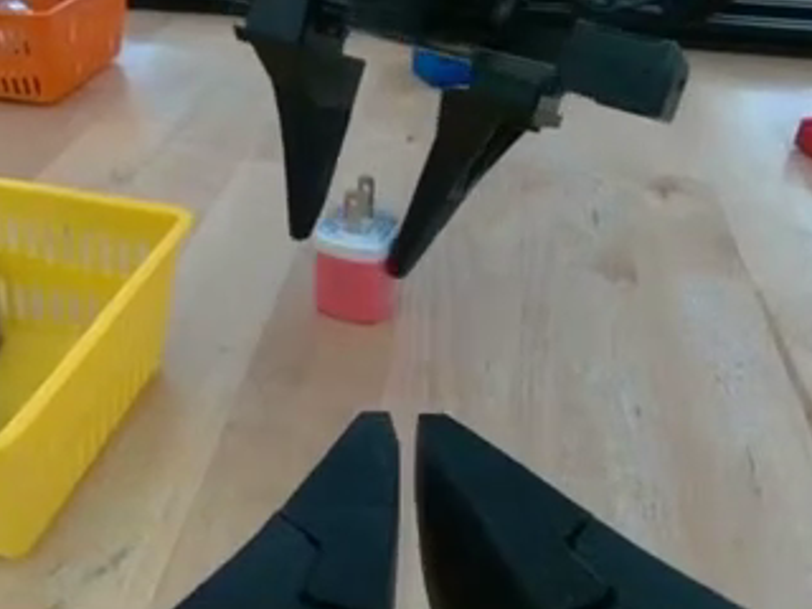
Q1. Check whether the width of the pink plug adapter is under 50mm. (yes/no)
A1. Yes

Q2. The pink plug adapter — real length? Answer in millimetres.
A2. 50mm

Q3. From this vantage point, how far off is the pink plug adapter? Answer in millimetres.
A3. 301mm

